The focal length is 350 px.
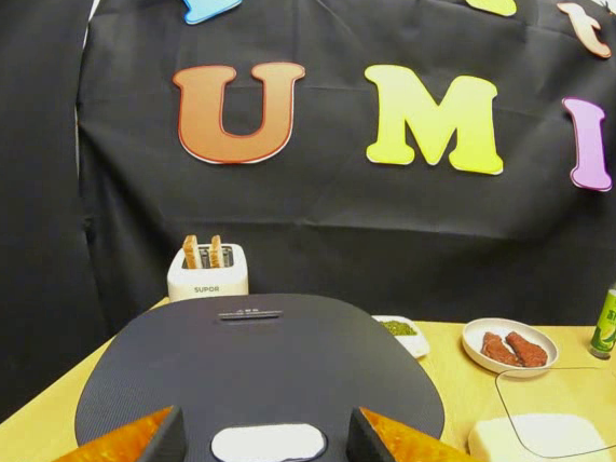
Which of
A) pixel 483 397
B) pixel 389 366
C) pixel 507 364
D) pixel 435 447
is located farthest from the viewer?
pixel 507 364

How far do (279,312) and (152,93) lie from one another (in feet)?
2.381

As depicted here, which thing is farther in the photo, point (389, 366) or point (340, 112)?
point (340, 112)

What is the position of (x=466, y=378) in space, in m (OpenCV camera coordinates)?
(0.250, 0.244, 0.442)

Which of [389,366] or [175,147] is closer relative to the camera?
[389,366]

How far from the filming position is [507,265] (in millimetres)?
737

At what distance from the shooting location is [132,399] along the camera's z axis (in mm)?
151

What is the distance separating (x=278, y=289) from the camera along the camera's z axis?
773 millimetres

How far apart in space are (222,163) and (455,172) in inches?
20.43

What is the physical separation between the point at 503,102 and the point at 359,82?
35.5cm

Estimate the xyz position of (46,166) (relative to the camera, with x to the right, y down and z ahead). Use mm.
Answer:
(-614, -204, 641)

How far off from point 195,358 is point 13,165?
0.733 m

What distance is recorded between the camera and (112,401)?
148 mm

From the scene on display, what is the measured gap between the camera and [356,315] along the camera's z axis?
274 mm

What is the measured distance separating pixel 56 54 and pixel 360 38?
75.3cm

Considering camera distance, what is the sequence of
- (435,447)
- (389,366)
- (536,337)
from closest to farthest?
(435,447) < (389,366) < (536,337)

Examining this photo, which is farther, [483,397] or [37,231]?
[37,231]

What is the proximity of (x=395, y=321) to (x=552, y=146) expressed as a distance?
2.086 feet

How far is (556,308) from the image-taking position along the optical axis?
2.399ft

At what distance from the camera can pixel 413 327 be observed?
2.002 ft

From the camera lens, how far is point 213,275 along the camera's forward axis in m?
0.476

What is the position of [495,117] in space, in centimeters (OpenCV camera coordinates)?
(44.8, -32.4, 69.6)

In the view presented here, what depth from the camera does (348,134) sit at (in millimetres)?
721
